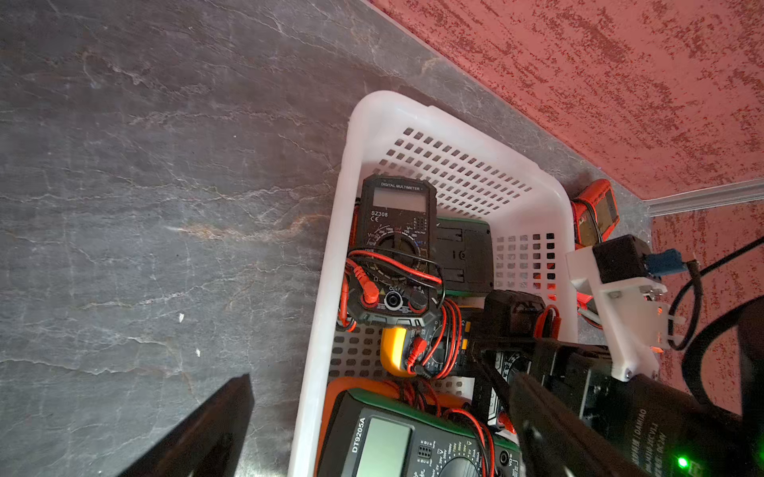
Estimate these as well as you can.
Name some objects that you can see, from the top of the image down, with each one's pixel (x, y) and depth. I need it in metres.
1. white plastic basket: [528, 212], 0.310 m
2. black digital multimeter: [396, 219], 0.218 m
3. yellow multimeter: [396, 343], 0.242 m
4. orange multimeter: [336, 387], 0.231 m
5. black digital multimeter: [369, 434], 0.185 m

